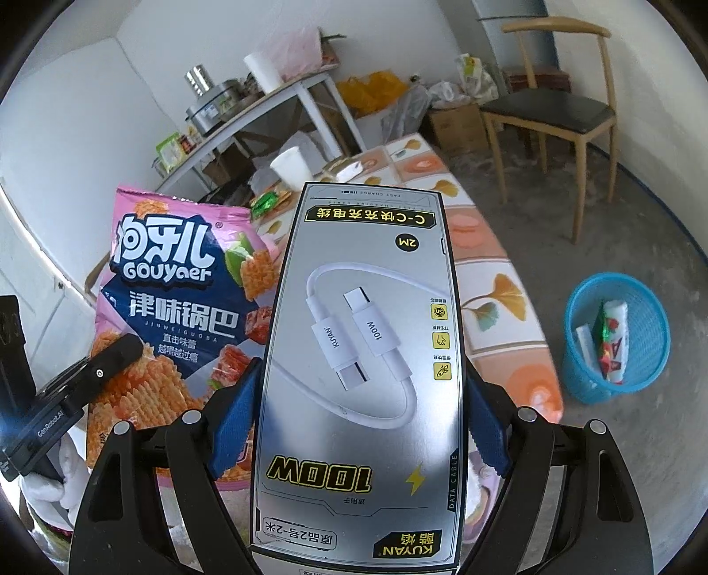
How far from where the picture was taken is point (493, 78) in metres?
1.083

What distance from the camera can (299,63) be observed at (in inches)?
27.06

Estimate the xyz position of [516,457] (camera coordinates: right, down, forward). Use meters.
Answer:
(0.045, 0.048, 0.059)

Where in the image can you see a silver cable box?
(360, 375)

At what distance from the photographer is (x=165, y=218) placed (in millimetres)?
132

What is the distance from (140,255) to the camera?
0.415ft

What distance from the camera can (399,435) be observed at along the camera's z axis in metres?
0.090

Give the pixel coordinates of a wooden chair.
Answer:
(555, 111)

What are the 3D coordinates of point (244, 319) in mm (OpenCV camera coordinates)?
(-77, 19, 167)

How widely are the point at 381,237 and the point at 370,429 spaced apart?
86 millimetres

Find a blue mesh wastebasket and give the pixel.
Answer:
(617, 338)

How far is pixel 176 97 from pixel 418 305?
3.040m

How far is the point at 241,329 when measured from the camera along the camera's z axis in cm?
16.7

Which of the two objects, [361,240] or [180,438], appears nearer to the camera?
[180,438]

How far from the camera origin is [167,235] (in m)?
0.133

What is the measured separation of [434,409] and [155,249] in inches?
6.81

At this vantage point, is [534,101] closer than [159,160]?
Yes

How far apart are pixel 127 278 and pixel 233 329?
0.082 meters

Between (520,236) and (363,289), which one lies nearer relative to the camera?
(363,289)

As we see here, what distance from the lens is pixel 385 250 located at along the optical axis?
125 millimetres
